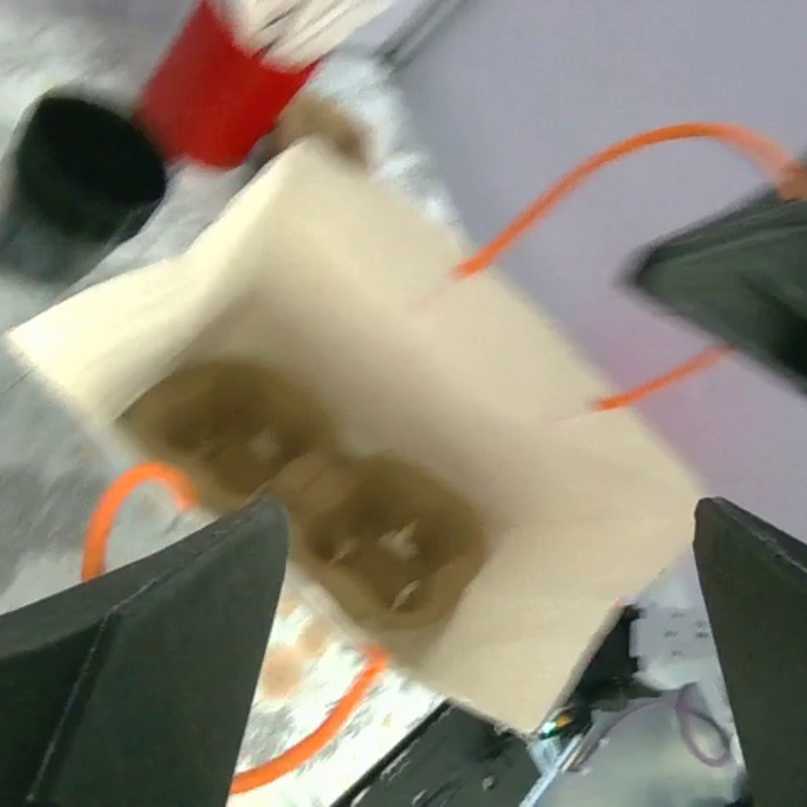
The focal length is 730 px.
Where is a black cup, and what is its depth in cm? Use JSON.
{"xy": [98, 214], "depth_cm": 46.3}
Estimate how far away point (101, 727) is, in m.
0.079
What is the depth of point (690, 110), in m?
0.822
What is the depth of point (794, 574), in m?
0.100
